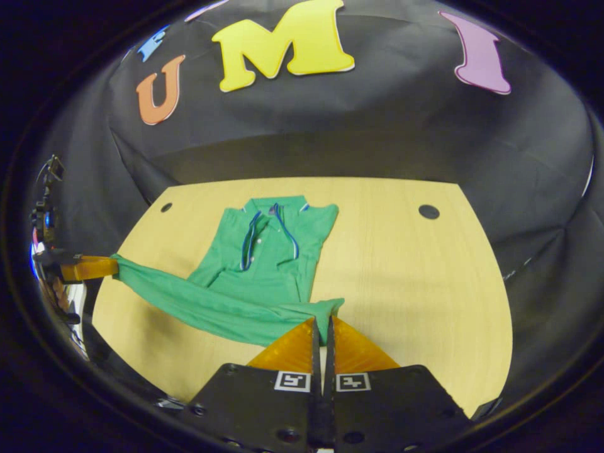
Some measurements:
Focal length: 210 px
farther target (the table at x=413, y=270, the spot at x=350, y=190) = The spot at x=350, y=190.
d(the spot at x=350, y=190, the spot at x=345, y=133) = 0.176 metres.
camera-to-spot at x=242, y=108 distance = 0.416 metres.
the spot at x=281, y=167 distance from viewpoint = 0.568 metres.
